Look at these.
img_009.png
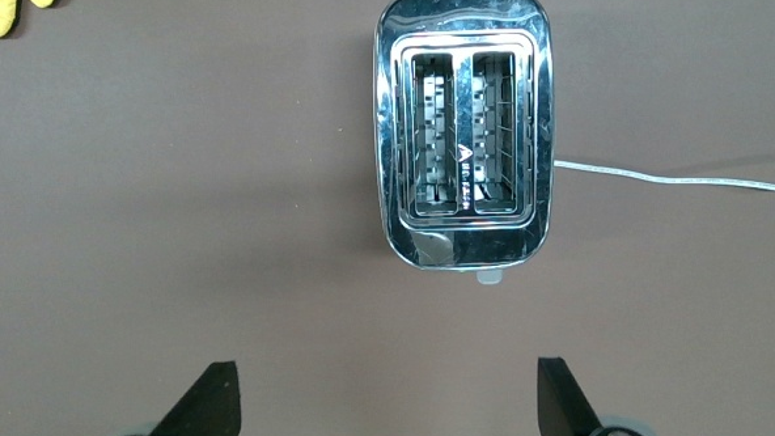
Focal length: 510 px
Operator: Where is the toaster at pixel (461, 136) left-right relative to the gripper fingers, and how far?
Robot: About 1.9 inches to the right, I think.
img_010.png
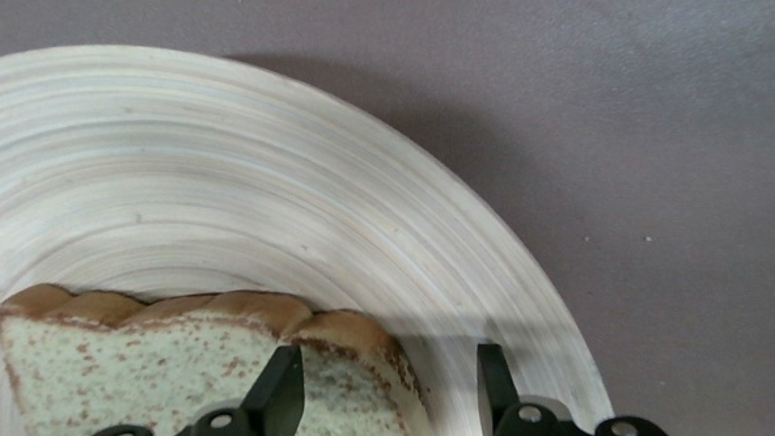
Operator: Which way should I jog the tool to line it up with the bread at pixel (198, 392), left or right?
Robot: I'm going with left.
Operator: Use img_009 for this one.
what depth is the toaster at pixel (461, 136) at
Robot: The depth is 17.4 inches.
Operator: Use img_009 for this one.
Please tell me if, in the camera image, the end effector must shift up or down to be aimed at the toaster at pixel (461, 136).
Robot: Up.
